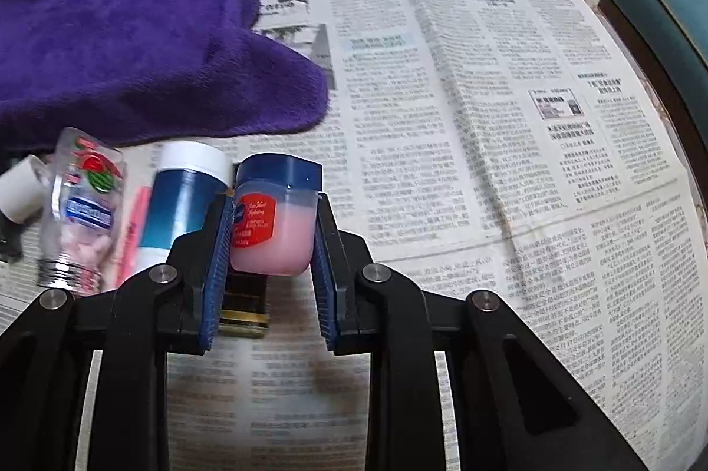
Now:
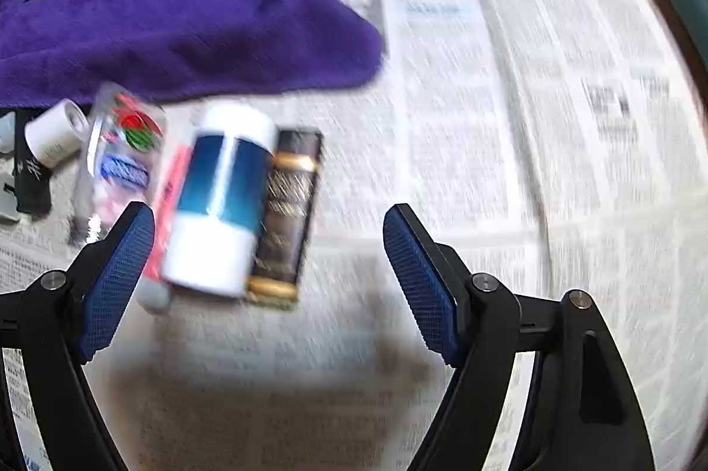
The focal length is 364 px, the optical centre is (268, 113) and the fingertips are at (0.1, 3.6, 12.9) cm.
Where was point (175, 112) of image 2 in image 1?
[134, 155]
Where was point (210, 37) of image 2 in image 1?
[162, 86]
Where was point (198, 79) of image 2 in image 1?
[153, 125]
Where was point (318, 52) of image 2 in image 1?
[263, 95]
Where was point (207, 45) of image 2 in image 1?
[159, 94]
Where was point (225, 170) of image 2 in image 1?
[184, 204]
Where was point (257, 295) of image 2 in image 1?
[227, 325]
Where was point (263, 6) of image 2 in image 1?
[210, 54]
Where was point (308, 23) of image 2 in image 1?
[252, 69]
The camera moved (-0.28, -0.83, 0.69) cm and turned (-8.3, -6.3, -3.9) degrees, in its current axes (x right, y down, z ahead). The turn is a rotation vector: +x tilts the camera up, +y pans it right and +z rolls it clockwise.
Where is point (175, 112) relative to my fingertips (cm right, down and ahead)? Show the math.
Match in image 1: (134, 155)
Lens distortion: too large to triangulate
Depth ≈ 19.1 cm
Right of the camera = (x - centre x) × depth / focal length = (175 - 268) × 19.1 / 364 = -4.9 cm
Down from the camera = (y - centre y) × depth / focal length = (112 - 113) × 19.1 / 364 = -0.1 cm
From the fingertips = (right, down, depth) - fingertips = (-4.9, -0.1, 19.1) - (0.1, 3.6, 12.9) = (-5.0, -3.7, 6.2) cm
Between the fingers? no
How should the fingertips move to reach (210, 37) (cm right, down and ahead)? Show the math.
Match in image 1: (162, 86)
Lens distortion: small
With the camera's turn undone = (162, 86) rotated by (8.3, 6.3, 3.9) degrees = (206, 28)
Parallax in y = 28 - 37 = -9 px, too small to triangulate
Depth ≈ 16.8 cm
Right of the camera ≈ -2.8 cm
Down from the camera ≈ -3.6 cm
From the fingertips = (right, down, depth) - fingertips = (-2.8, -3.6, 16.8) - (0.1, 3.6, 12.9) = (-2.9, -7.2, 3.9) cm
Between the fingers? no
